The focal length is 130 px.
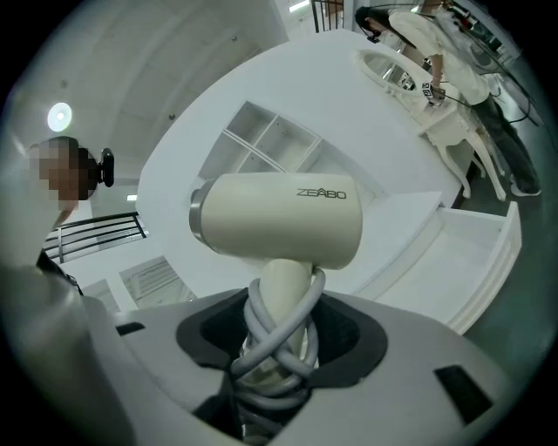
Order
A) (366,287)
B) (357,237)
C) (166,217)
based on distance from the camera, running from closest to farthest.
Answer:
(357,237) → (366,287) → (166,217)

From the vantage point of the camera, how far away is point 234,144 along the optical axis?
98.3cm

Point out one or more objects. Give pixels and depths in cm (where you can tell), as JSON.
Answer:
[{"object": "dryer", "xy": [279, 228], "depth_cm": 8.3}, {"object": "drawer", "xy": [475, 253]}]

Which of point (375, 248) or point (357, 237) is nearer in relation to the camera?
point (357, 237)

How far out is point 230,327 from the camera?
70 mm

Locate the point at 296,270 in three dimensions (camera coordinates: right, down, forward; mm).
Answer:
(12, 34, 91)

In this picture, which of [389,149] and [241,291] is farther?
[389,149]

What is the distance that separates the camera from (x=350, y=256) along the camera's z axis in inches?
3.37

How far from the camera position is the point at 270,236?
84mm

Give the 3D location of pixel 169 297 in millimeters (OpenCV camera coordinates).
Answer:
(-2971, 2018, 2634)

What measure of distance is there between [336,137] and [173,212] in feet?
6.20

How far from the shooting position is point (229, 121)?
2.541 ft

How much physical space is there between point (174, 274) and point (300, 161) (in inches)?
125.64

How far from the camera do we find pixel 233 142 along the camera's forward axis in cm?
96.3

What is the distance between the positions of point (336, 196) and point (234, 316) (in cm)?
10.8

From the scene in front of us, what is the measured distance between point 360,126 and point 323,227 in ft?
3.11

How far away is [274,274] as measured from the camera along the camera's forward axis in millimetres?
91

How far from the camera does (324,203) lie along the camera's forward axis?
0.08 m
